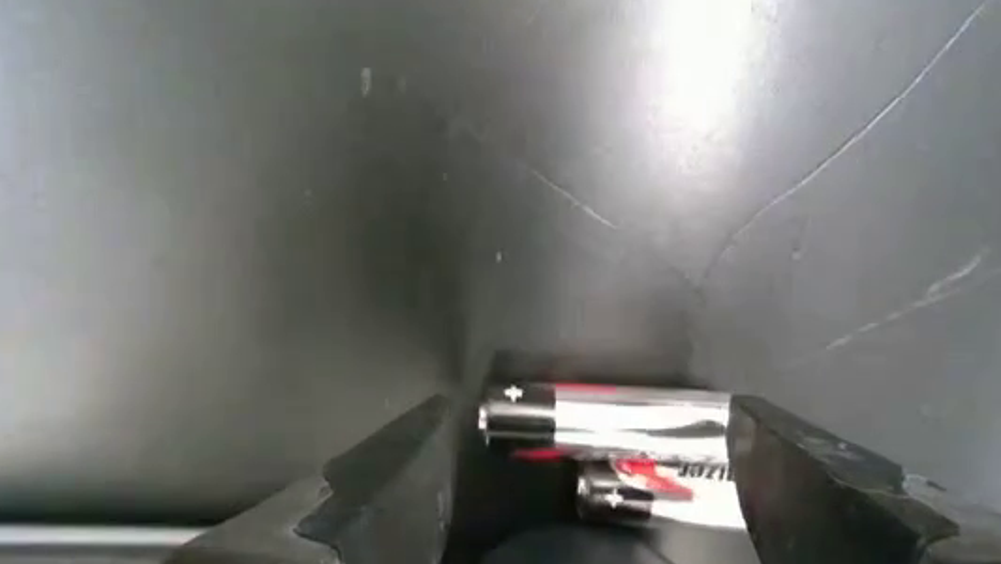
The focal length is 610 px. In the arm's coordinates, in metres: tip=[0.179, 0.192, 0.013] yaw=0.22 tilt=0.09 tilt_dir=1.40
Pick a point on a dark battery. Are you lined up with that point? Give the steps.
Dark battery: at (566, 420)
Spot straight below the gripper: (580, 380)
Gap right in the picture ≈ -0.004 m
Gap up in the picture ≈ -0.007 m
Picture right, in the arm's axes = (cos(yaw), sin(yaw)) = (cos(0.22), sin(0.22)) = (0.976, 0.218)
Picture up, in the arm's axes = (-sin(yaw), cos(yaw)) = (-0.218, 0.976)
Move = gap right · picture right + gap up · picture up = -0.004 · (0.976, 0.218) + (-0.007) · (-0.218, 0.976) = (-0.002, -0.008) m
Goal = tip + move = (0.179, 0.192) + (-0.002, -0.008) = (0.177, 0.184) m
Length of the move = √((-0.002)² + (-0.008)²) = 0.008 m
Lined up (within 0.02 m)? 0.008 < 0.02, so yes
